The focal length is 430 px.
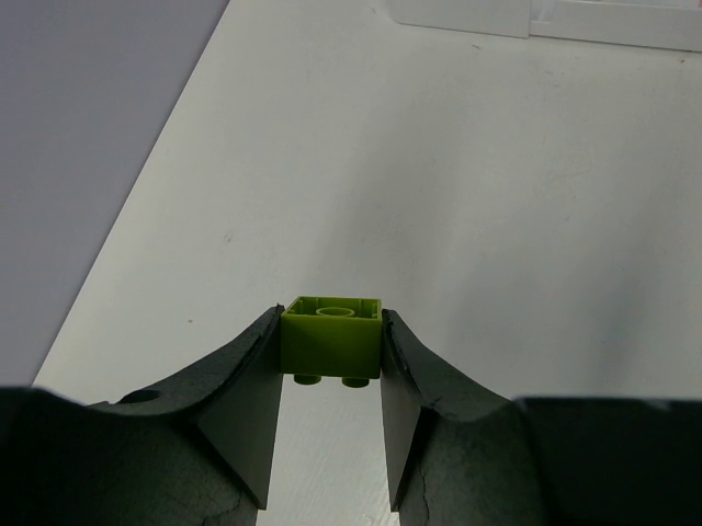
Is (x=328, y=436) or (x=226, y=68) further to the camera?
(x=226, y=68)

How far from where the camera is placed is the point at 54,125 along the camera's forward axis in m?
0.374

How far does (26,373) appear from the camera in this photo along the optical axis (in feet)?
1.389

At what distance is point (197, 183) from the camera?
42.8cm

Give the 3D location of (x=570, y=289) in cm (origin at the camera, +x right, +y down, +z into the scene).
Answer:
(15.3, 1.7, 29.4)

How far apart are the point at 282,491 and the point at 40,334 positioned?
294mm

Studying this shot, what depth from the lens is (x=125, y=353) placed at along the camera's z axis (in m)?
0.402

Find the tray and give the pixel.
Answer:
[460, 14]

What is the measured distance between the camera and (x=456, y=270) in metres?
0.323

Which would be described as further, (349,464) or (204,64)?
(204,64)

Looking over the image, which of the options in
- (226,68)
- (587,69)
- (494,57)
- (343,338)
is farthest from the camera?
(226,68)

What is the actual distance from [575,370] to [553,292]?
5.4 cm

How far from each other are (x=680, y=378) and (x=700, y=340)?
1.07 inches

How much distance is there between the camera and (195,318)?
38.7 centimetres

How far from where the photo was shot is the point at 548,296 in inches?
11.71

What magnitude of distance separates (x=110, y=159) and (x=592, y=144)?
0.436 metres

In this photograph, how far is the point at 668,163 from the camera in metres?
0.295

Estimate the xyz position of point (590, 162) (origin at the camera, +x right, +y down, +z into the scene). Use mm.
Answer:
(177, -76, 312)
